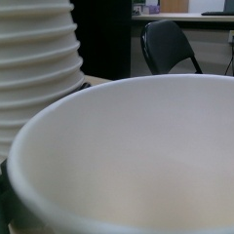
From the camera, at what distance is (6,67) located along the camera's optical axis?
0.445 ft

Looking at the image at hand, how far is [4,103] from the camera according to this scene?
5.70 inches

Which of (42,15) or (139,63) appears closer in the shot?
(42,15)

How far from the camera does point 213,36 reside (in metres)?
1.37

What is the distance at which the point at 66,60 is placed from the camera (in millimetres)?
154

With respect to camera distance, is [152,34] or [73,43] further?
[152,34]

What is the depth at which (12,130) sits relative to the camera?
0.15 m

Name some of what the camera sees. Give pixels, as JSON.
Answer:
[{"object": "held cup", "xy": [178, 161]}]

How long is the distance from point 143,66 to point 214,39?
57.3cm

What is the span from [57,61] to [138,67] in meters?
1.64

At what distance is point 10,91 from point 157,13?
212.9 centimetres

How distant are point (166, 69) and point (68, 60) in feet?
2.12

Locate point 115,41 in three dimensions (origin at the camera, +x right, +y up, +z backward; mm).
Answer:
(-5, 482, -1358)

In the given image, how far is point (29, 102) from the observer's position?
146 mm

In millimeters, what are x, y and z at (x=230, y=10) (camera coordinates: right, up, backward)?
(922, 870, -1617)

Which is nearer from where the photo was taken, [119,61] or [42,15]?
[42,15]

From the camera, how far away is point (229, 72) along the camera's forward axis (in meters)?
1.39

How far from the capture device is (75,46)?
0.519ft
